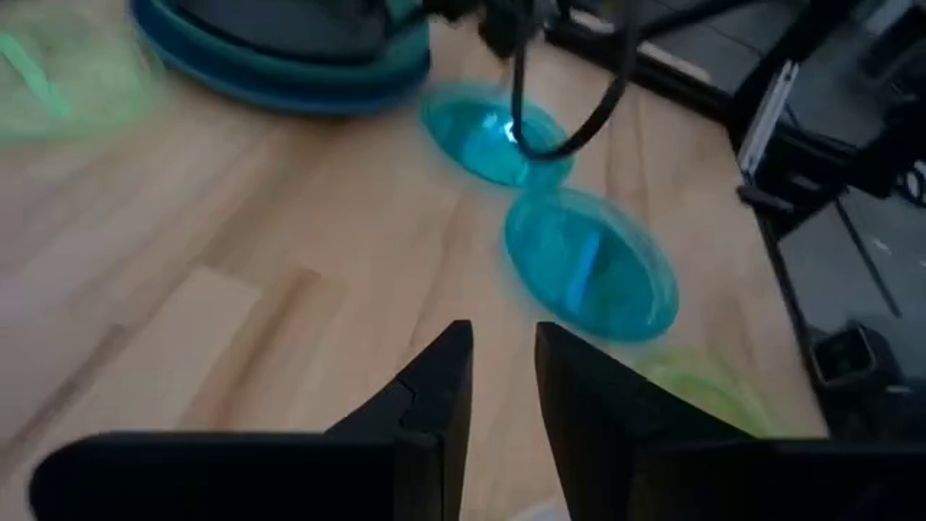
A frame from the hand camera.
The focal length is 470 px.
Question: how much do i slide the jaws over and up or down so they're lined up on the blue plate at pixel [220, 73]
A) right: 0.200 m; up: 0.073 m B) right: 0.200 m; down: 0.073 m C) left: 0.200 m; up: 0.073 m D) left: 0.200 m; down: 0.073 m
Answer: C) left: 0.200 m; up: 0.073 m

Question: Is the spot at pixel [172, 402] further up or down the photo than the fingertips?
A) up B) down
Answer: B) down

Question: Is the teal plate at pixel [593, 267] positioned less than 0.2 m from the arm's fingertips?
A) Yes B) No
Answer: B) No

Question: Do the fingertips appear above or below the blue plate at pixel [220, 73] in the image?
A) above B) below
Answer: B) below

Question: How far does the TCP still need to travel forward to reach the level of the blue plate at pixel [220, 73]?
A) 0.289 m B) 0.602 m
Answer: A) 0.289 m

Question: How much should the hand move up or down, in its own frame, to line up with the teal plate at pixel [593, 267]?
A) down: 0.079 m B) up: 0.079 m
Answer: A) down: 0.079 m

